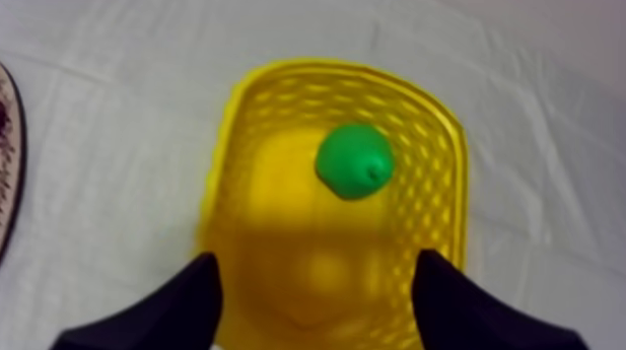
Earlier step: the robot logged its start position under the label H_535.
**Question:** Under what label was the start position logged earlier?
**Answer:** The start position was logged under the label H_535.

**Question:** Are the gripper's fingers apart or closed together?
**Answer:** Apart

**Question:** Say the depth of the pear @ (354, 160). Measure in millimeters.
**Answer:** 299 mm

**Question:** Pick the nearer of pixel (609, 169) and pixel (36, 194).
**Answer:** Pixel (36, 194)

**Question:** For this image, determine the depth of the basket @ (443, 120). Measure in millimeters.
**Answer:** 278 mm

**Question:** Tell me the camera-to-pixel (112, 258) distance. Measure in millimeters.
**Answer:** 299 mm

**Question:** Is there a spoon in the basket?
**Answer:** No, there isn't

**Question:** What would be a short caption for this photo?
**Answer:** Green fruit-like object in yellow basket

